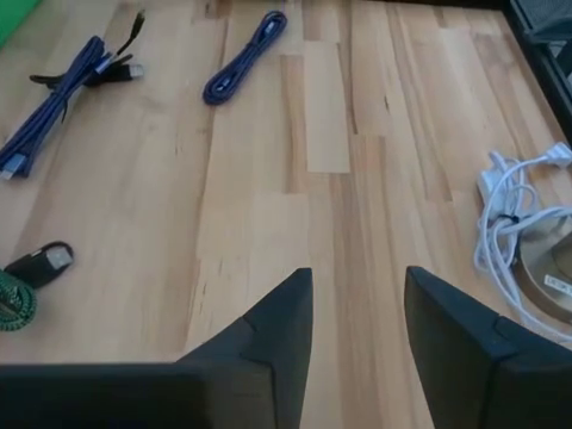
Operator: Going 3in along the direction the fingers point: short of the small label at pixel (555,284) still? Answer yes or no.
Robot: Yes.
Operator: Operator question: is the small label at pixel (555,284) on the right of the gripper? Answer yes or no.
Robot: Yes.
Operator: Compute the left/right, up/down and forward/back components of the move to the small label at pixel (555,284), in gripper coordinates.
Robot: Right: 7.0in, down: 4.2in, forward: 7.0in.
